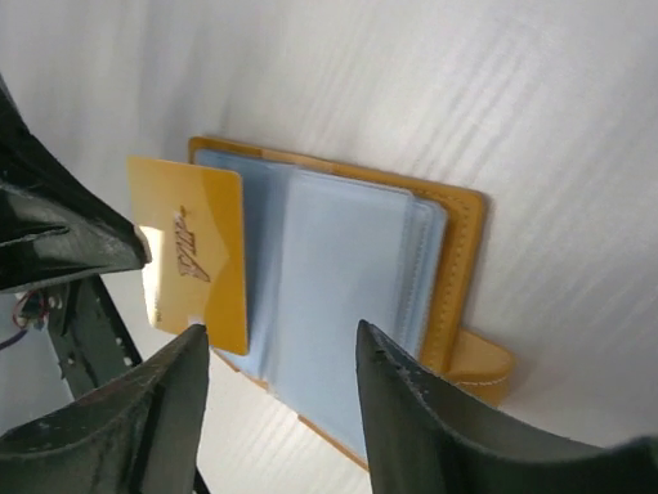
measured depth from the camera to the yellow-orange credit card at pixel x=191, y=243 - 8.2 inches
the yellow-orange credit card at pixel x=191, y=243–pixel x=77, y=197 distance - 2.3 inches
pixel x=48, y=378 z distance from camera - 18.8 inches
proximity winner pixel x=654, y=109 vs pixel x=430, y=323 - Pixel x=654, y=109
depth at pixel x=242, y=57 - 8.9 inches
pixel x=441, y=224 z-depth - 6.0 inches
